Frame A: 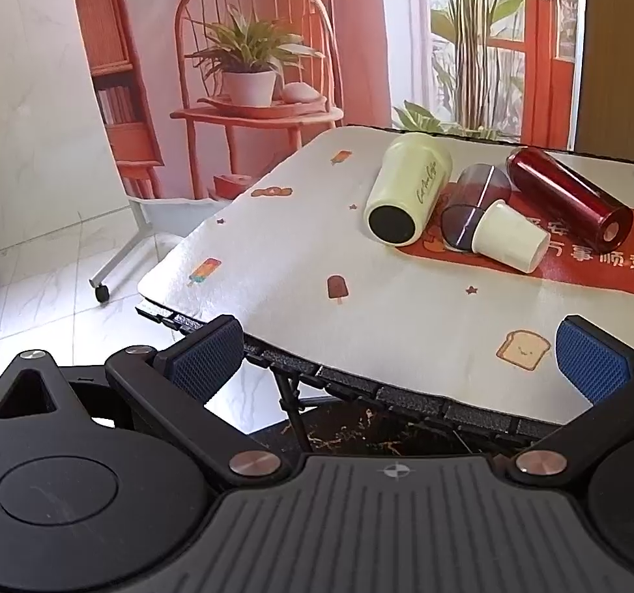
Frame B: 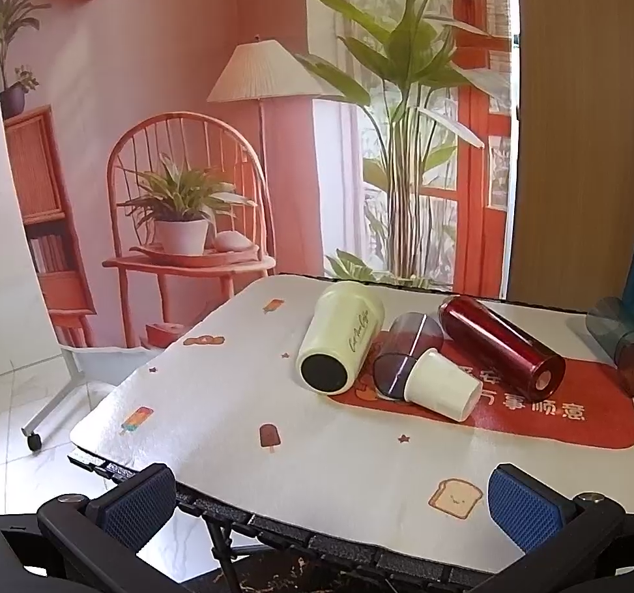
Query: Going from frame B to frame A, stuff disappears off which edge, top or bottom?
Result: top
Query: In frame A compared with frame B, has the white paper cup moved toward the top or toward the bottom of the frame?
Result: toward the top
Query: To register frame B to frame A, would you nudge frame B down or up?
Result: up
